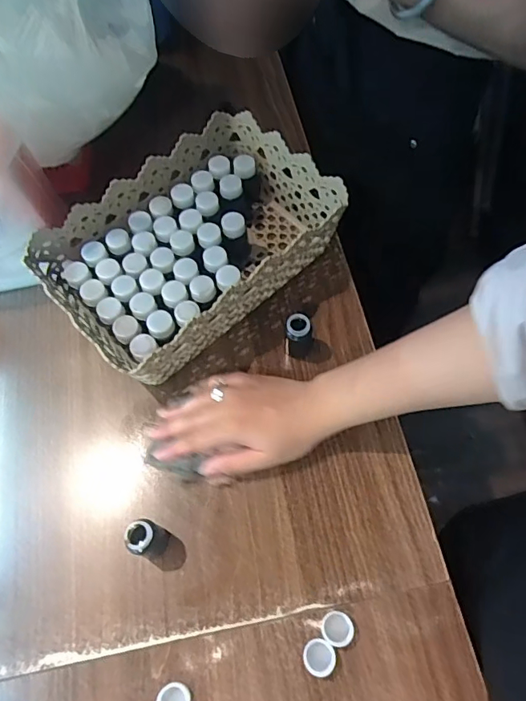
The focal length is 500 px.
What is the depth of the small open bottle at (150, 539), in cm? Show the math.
Opposite edges: (125, 532), (168, 546)
Actual size ≈ 3.9 cm
Size in pixels = sqrt((168 - 125)^2 + (546 - 532)^2) = 45 px
Distance from the camera = focal length * actual size / size in pixels = 500 * 3.9 / 45 = 43.3 cm
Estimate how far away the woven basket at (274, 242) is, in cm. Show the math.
Opposite edges: (81, 334), (307, 153)
Actual size ≈ 32.1 cm
Size in pixels = sqrt((307 - 81)^2 + (334 - 153)^2) = 290 px
Distance from the camera = focal length * actual size / size in pixels = 500 * 32.1 / 290 = 55.3 cm
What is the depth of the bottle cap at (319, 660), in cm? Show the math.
Opposite edges: (319, 638), (319, 678)
Actual size ≈ 3.3 cm
Size in pixels = 678 - 638 = 40 px
Distance from the camera = focal length * actual size / size in pixels = 500 * 3.3 / 40 = 41.2 cm
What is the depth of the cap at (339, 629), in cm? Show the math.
Opposite edges: (337, 610), (337, 648)
Actual size ≈ 3.2 cm
Size in pixels = 648 - 610 = 38 px
Distance from the camera = focal length * actual size / size in pixels = 500 * 3.2 / 38 = 42.1 cm
